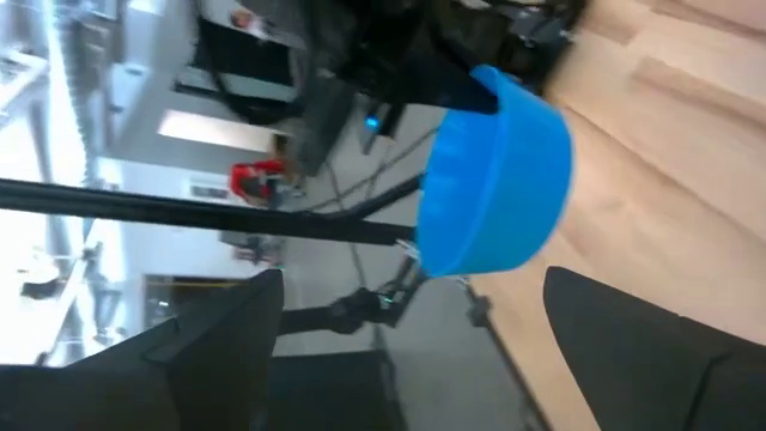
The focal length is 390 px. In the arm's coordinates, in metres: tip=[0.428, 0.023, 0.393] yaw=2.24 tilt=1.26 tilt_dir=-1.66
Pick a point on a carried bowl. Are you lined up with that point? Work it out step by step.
Carried bowl: at (497, 174)
Going straight down, the gripper lands: right of the image
Gap right in the image ≈ -0.021 m
Gap up in the image ≈ 0.055 m
Image right, in the arm's axes = (cos(yaw), sin(yaw)) = (cos(2.24), sin(2.24)) = (-0.620, 0.784)
Image up, in the arm's axes = (-sin(yaw), cos(yaw)) = (-0.784, -0.620)
Move = gap right × image right + gap up × image up = -0.021 × (-0.620, 0.784) + 0.055 × (-0.784, -0.620) = (-0.030, -0.051) m
Goal = tip + move = (0.428, 0.023) + (-0.030, -0.051) = (0.398, -0.028) m
Distance to move = √((-0.030)² + (-0.051)²) = 0.059 m
Lined up (within 0.02 m)? 0.059 ≥ 0.02, so no
